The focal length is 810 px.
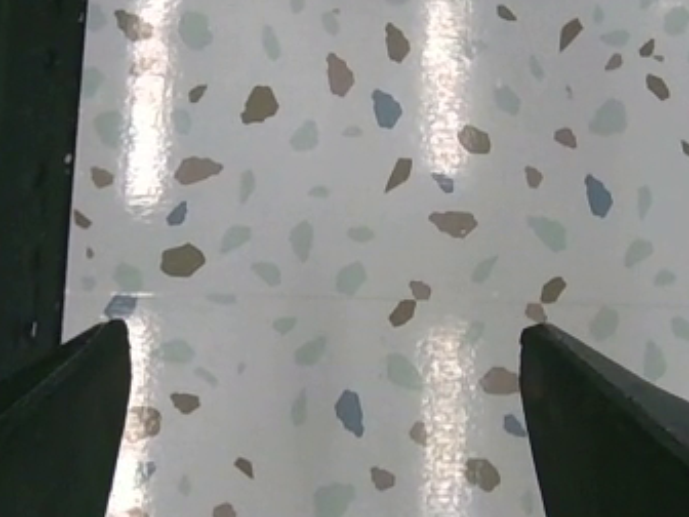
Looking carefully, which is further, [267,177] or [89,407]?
[267,177]

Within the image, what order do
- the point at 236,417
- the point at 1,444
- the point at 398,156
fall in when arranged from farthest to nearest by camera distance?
the point at 398,156
the point at 236,417
the point at 1,444

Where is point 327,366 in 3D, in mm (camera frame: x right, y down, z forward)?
(-8, 46, 345)

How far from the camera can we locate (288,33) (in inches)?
14.48

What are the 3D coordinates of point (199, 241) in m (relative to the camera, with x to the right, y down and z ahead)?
(-0.063, -0.008, 0.351)

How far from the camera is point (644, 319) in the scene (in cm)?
35.6

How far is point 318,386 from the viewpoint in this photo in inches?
13.54

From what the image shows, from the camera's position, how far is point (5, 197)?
1.127 feet

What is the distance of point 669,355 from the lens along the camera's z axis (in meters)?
0.35

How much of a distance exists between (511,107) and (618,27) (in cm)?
6.6

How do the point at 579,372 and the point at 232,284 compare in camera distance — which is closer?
the point at 579,372

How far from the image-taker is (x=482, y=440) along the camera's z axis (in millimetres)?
344

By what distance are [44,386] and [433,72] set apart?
0.953 ft

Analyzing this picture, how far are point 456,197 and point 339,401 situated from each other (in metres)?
0.10

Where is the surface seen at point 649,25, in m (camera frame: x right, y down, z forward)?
(0.143, -0.109, 0.379)

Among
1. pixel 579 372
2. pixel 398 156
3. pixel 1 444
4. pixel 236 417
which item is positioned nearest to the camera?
pixel 1 444

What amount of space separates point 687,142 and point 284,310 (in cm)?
20.0

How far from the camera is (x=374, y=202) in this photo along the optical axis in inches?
14.09

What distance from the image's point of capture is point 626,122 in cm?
37.0

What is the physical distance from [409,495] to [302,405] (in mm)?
58

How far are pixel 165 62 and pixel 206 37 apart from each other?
22 millimetres

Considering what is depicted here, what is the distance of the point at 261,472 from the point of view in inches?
13.26
